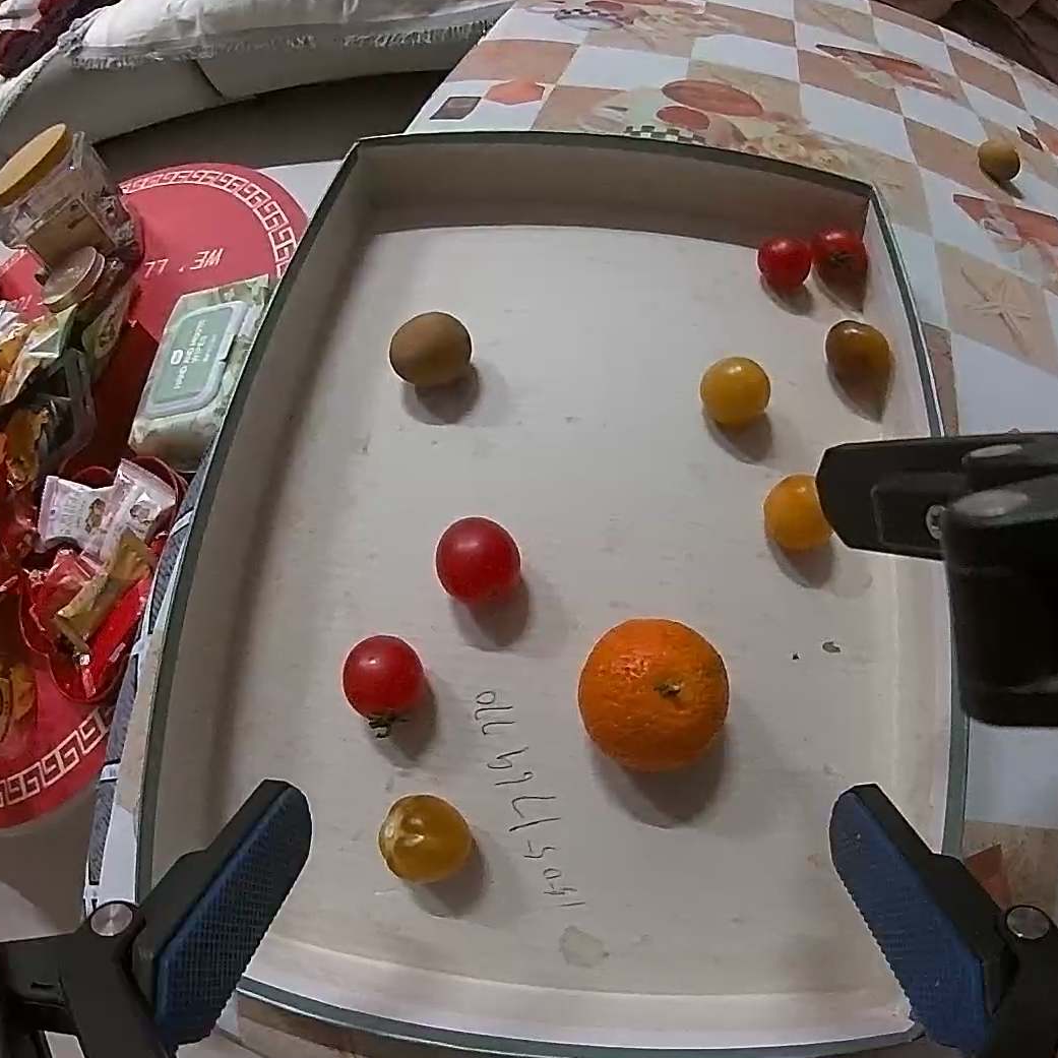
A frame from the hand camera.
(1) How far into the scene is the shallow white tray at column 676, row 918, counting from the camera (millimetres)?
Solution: 153 mm
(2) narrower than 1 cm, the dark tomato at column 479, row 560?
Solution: no
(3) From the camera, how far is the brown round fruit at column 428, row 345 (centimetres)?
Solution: 17.6 cm
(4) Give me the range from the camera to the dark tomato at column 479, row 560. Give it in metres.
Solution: 0.158 m
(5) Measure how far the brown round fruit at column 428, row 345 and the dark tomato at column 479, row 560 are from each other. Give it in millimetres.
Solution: 73 mm
